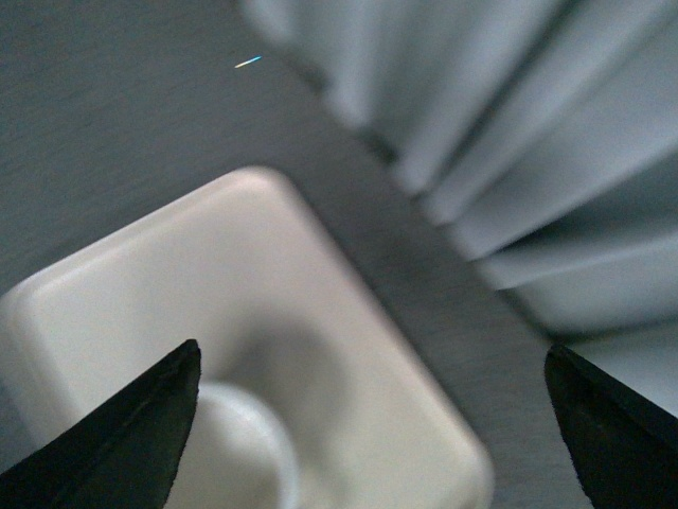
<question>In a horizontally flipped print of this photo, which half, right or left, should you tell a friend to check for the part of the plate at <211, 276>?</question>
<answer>Right.</answer>
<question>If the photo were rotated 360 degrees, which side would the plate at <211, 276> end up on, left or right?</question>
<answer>Left.</answer>
